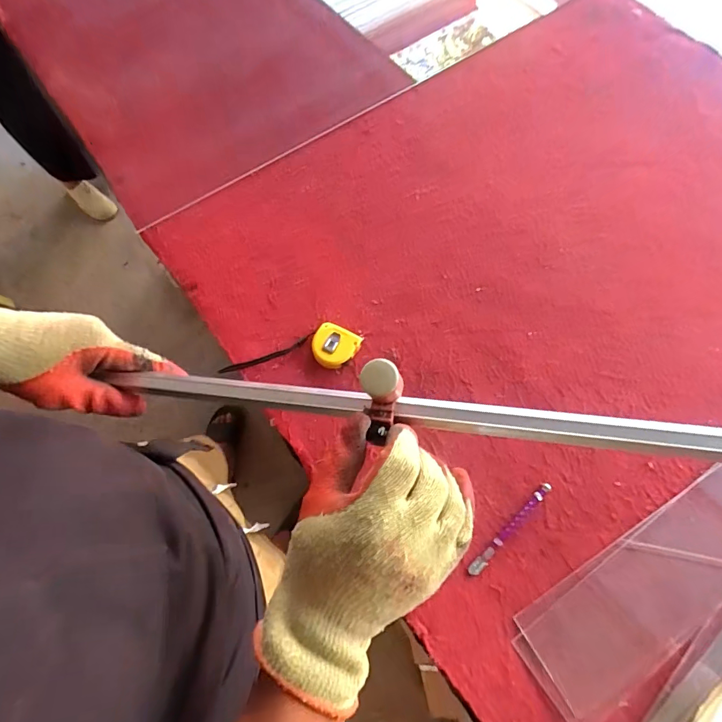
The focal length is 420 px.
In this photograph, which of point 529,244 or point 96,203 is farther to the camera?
point 96,203

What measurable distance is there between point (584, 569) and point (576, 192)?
0.65 meters

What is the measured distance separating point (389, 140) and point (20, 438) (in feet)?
2.46

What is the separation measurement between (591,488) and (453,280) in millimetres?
392

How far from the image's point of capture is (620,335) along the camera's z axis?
0.70m

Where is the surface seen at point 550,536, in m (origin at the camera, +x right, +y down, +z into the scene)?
(0.270, 0.250, 0.599)

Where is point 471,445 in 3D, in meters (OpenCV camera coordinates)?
(0.165, 0.127, 0.631)

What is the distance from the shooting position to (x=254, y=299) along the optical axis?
0.71 metres

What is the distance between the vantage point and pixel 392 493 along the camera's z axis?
27.4cm

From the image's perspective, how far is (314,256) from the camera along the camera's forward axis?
29.01 inches

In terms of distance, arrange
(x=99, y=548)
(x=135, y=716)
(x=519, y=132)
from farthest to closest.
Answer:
(x=519, y=132)
(x=99, y=548)
(x=135, y=716)

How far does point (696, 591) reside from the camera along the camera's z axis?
1.874 ft

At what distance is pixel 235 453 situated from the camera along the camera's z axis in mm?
1447

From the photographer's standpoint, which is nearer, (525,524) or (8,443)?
(8,443)

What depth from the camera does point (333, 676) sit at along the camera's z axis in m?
0.28

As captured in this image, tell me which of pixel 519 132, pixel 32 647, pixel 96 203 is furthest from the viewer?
pixel 96 203

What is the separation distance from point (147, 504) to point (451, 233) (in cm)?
63.8

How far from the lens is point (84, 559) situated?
9.97 inches

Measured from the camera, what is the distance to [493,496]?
24.26 inches

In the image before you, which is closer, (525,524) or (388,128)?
(525,524)

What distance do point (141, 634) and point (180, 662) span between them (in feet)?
0.24

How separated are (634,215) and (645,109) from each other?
252 mm

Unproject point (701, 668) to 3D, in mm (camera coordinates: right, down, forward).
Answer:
(441, 398, 543)
